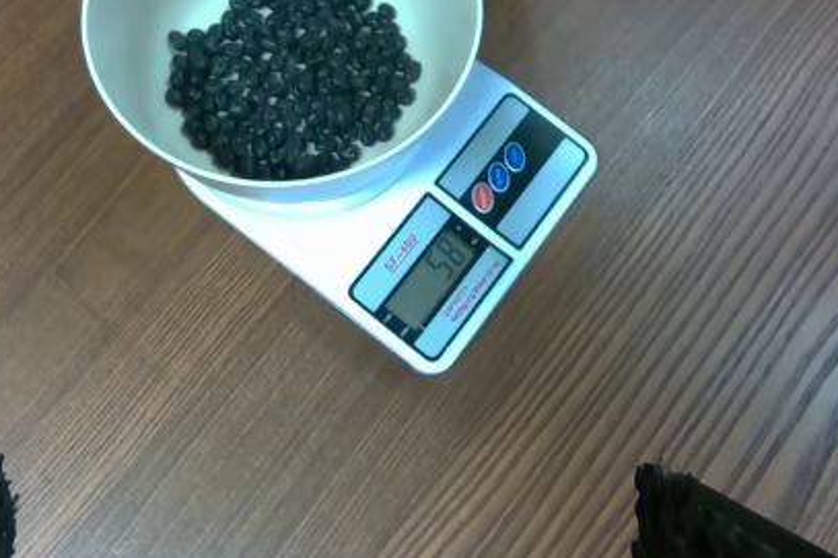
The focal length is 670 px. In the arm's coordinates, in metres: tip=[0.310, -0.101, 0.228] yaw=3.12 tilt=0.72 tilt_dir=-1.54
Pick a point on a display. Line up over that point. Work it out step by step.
Display: pixel (447, 260)
Going straight down, the gripper lands at: (360, 464)
Offset right in the image ~ 0.045 m
Offset up in the image ~ 0.099 m
Image right, in the arm's axes = (cos(yaw), sin(yaw)) = (cos(3.12), sin(3.12)) = (-1.000, 0.022)
Image up, in the arm's axes = (-sin(yaw), cos(yaw)) = (-0.022, -1.000)
Move = offset right * image right + offset up * image up = 0.045 * (-1.000, 0.022) + 0.099 * (-0.022, -1.000) = (-0.047, -0.098) m
Target = tip + move = (0.310, -0.101) + (-0.047, -0.098) = (0.263, -0.199) m
Length of the move = sqrt((-0.047)**2 + (-0.098)**2) = 0.109 m
Lined up already (within 0.02 m)? 0.109 >= 0.02, so no
